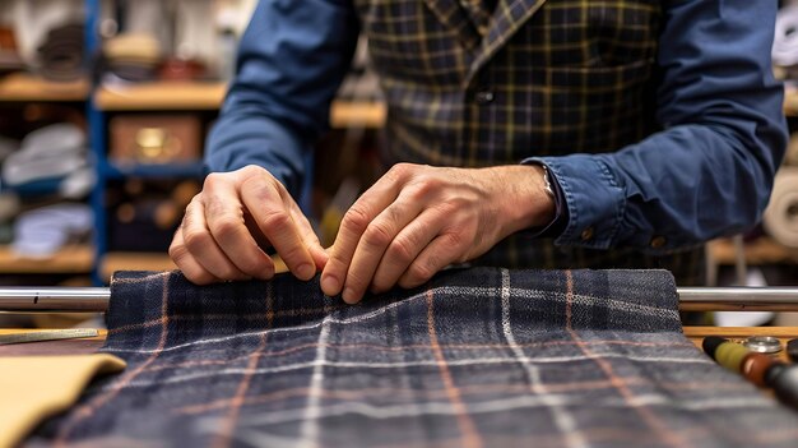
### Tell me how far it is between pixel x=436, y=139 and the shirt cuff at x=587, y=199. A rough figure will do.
28 centimetres.

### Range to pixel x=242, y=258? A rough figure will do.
88 centimetres.

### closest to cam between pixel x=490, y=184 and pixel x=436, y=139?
Pixel x=490, y=184.

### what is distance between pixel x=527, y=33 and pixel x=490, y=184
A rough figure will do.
24 centimetres.

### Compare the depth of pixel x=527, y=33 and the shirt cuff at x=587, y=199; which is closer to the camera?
The shirt cuff at x=587, y=199.

